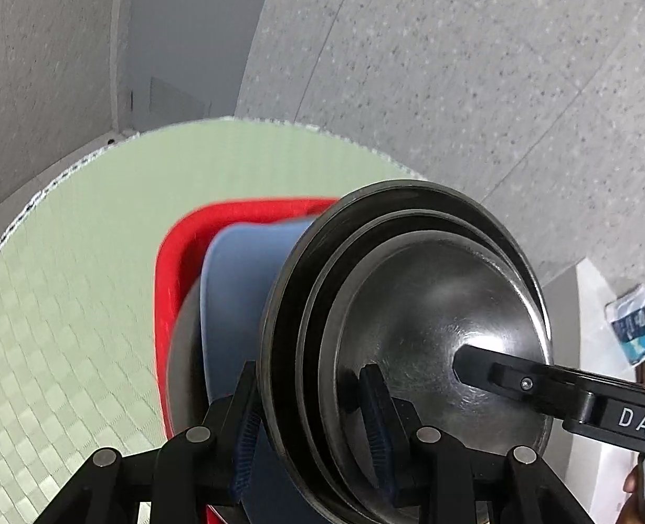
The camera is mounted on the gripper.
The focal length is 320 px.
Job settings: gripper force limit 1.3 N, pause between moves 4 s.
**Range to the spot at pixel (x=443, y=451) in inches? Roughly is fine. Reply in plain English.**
3 in, roughly.

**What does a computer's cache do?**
A cache keeps often-used data close at hand so the computer can get it faster.

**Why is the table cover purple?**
The table cover isn't purple; it's pale green.

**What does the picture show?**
A gripper reaches over nested dark metal round pans or bowls, with red and blue containers beside them, on a pale green table cover above a speckled grey floor.

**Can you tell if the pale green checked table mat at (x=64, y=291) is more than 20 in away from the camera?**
no

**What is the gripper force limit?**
The gripper force limit is 1.3 N.

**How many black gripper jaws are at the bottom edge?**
There are two black gripper jaws at the bottom edge.

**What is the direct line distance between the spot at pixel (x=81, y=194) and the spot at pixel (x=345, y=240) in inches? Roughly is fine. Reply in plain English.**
Close to 12 in.

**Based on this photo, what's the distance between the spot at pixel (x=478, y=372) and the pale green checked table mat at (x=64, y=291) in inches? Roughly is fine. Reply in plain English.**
Close to 12 in.

